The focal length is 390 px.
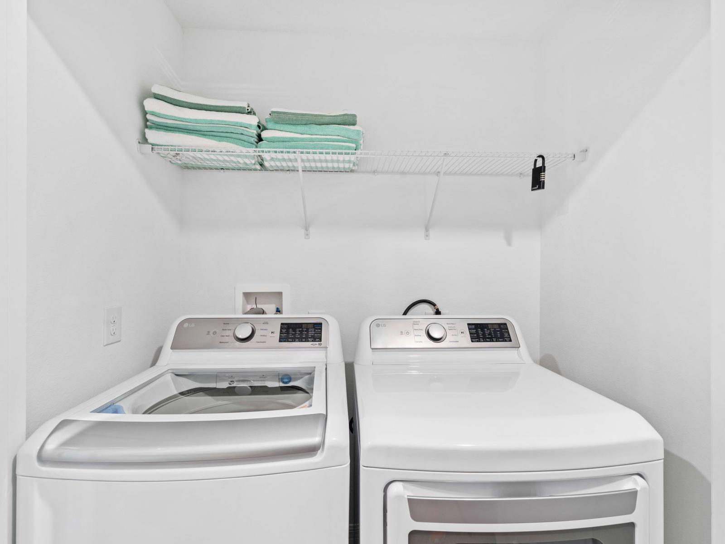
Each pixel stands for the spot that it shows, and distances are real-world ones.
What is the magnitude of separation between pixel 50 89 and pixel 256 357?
3.09ft

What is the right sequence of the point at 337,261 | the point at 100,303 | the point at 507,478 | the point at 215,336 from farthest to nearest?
1. the point at 337,261
2. the point at 215,336
3. the point at 100,303
4. the point at 507,478

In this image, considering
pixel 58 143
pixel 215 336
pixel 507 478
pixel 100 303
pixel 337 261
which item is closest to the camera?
pixel 507 478

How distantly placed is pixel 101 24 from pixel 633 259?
1.75 metres

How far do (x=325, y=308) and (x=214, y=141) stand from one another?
0.82 m

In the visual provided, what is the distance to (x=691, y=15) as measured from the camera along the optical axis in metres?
0.99

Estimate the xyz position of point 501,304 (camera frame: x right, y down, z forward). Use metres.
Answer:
(0.65, 0.15, 1.81)

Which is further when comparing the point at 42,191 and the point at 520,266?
the point at 520,266

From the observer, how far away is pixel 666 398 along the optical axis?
1061mm

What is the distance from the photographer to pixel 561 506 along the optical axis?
826mm

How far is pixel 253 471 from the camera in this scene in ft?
2.54

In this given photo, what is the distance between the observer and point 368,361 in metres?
1.42

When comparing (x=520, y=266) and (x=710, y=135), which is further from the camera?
(x=520, y=266)

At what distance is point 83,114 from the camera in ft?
3.46

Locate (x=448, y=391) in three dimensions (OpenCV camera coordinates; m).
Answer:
(0.25, 0.35, 1.12)

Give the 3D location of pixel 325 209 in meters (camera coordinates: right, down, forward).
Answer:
(-0.17, -0.28, 1.75)

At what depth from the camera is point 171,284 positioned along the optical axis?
1.63 meters

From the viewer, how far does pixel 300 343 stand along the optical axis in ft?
4.63

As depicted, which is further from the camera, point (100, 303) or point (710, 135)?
point (100, 303)

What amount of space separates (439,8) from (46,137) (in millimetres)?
1458

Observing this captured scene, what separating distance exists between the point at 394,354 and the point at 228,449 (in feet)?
2.50

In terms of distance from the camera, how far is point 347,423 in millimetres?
881

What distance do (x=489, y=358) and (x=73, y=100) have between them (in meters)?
1.52
